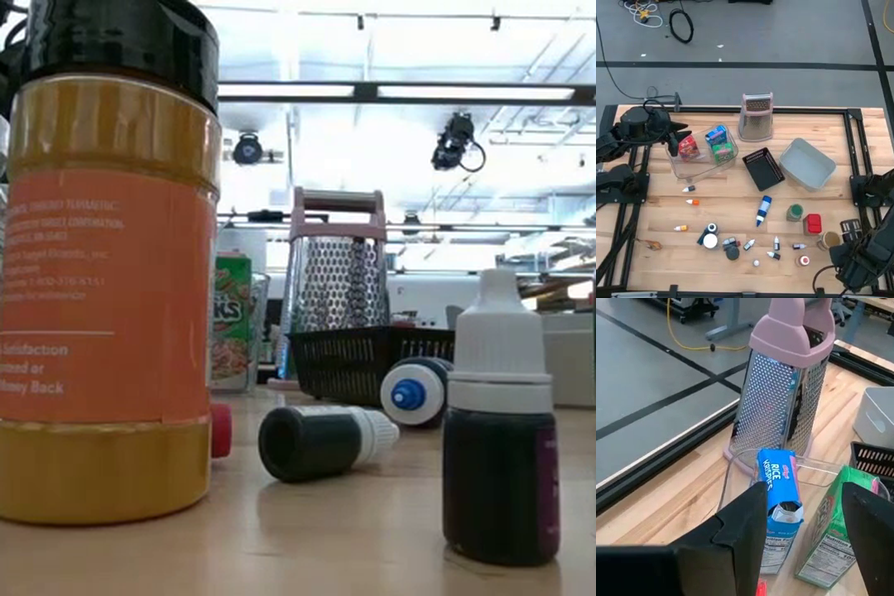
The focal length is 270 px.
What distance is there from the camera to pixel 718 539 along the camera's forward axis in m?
0.06

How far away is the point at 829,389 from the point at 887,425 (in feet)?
0.75

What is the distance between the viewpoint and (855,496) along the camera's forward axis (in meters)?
0.09

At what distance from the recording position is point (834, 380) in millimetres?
643

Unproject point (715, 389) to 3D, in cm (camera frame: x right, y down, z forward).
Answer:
(-21.5, -43.7, 208.7)

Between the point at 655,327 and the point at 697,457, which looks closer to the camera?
the point at 697,457

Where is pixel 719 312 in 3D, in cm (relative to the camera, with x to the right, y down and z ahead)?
(-28.2, -155.7, 316.7)

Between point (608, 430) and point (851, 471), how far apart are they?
65.43 inches

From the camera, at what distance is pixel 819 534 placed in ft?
0.79

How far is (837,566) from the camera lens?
0.800ft

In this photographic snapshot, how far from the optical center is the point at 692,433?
42.4 centimetres

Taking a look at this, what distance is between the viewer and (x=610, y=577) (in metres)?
0.04

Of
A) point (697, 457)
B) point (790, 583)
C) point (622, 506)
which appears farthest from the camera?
point (697, 457)

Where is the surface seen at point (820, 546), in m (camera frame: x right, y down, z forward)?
(0.068, 0.090, 0.234)

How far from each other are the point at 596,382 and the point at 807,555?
2.07m

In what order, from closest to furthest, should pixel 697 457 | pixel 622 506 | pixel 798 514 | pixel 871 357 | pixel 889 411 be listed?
pixel 798 514 < pixel 622 506 < pixel 697 457 < pixel 889 411 < pixel 871 357

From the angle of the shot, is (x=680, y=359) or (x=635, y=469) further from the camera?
(x=680, y=359)

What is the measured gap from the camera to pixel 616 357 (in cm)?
222.4

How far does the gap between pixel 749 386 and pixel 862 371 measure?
47.5 centimetres

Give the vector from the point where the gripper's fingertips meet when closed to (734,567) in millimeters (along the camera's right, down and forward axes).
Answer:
(-27, 8, -45)

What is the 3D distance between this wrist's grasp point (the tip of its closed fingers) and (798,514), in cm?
10.6

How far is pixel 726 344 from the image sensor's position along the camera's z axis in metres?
2.66

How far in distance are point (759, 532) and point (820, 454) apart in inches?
15.09

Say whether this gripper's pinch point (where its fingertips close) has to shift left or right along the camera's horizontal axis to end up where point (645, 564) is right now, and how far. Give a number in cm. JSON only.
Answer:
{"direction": "left", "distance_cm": 3.8}

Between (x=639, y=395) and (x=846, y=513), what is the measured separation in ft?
6.58

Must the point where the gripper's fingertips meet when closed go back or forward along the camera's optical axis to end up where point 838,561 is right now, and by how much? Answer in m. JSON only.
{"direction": "forward", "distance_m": 0.131}

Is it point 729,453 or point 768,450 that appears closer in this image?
point 768,450
